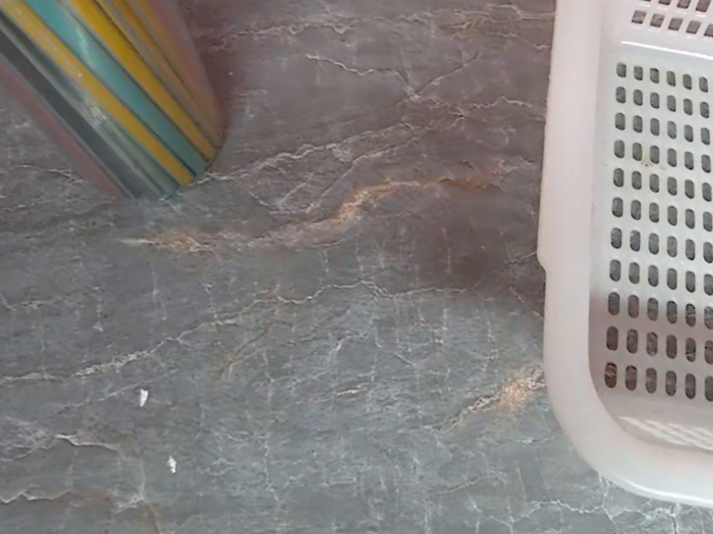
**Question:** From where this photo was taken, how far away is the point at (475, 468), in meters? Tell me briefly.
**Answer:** The point at (475, 468) sits 0.289 m from the camera.

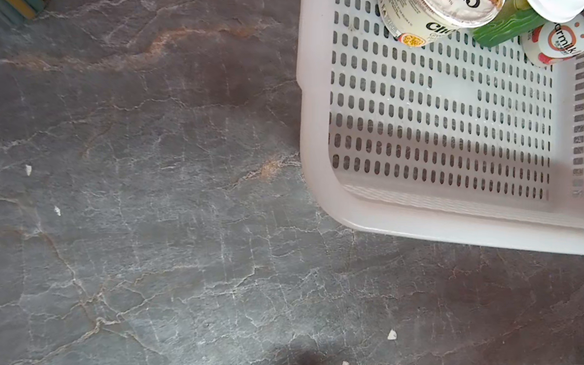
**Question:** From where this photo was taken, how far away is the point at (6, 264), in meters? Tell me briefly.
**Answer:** The point at (6, 264) sits 0.203 m from the camera.

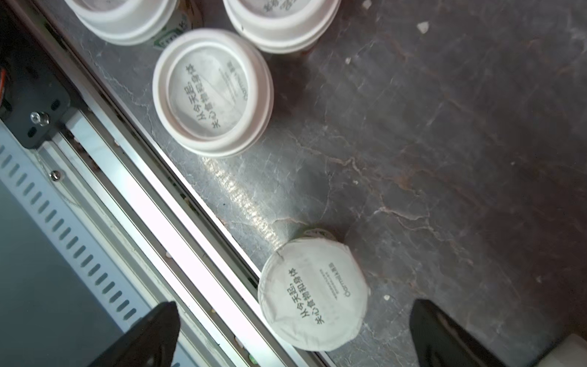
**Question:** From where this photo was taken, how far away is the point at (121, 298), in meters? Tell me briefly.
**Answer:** The point at (121, 298) sits 0.250 m from the camera.

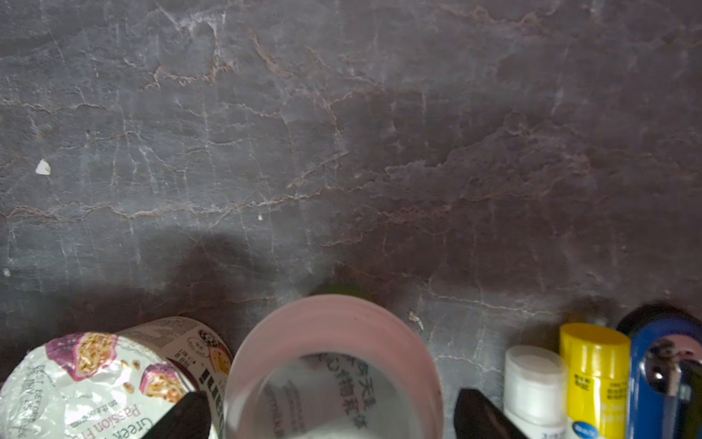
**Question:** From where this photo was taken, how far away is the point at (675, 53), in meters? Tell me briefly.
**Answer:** The point at (675, 53) sits 0.161 m from the camera.

